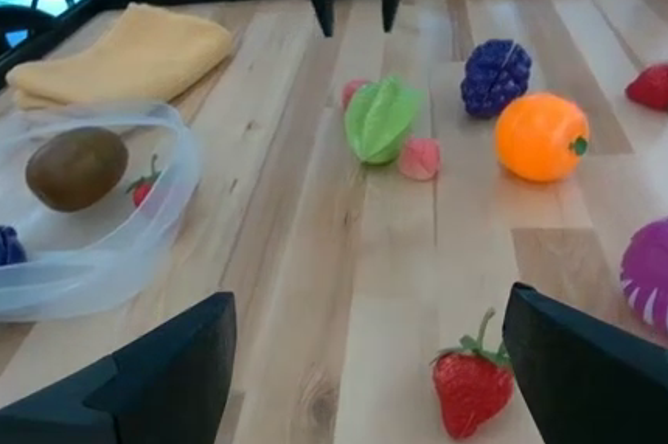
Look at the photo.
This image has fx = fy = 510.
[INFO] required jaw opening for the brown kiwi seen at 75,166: 6.5 cm.
